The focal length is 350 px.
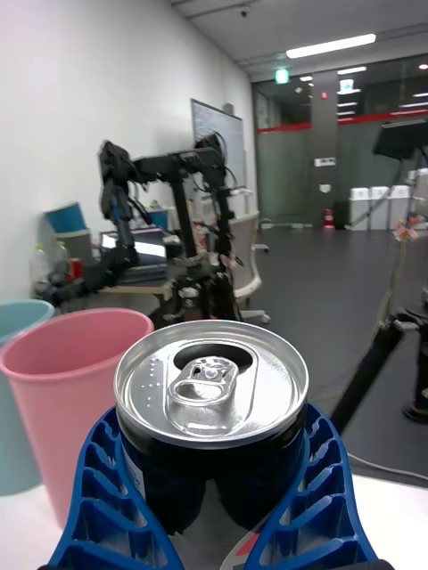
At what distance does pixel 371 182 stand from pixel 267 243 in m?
2.108

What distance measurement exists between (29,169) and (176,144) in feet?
6.353

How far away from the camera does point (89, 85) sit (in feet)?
7.460

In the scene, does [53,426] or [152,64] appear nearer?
[53,426]

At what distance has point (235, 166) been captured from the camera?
14.378 ft

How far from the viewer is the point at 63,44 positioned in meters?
2.063

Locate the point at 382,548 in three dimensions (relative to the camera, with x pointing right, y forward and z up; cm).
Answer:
(17.8, 35.9, -27.2)

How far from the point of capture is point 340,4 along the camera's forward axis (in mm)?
4020

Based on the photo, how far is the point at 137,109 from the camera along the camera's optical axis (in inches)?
110.74

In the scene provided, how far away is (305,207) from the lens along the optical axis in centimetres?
655.1

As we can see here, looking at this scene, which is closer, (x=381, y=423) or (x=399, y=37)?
(x=381, y=423)

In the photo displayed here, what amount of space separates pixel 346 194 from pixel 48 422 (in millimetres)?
6645

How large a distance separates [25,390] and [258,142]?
22.598 ft

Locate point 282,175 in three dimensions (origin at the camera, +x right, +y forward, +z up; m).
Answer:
(1.332, 6.539, 2.109)

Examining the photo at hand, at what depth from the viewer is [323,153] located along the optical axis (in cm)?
613.3

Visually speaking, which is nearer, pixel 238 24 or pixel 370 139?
pixel 238 24

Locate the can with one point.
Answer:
(212,387)

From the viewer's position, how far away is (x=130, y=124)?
107.61 inches
